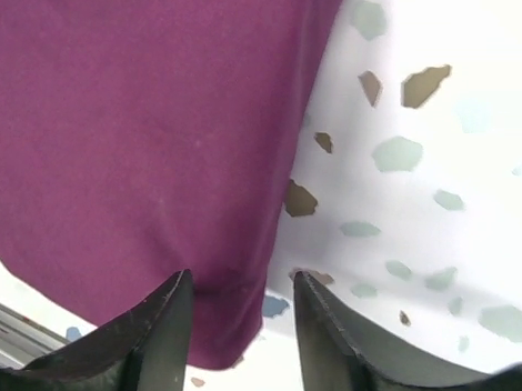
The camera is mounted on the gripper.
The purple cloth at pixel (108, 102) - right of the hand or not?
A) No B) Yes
A
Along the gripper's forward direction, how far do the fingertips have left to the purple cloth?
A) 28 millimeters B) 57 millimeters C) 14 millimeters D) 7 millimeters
B
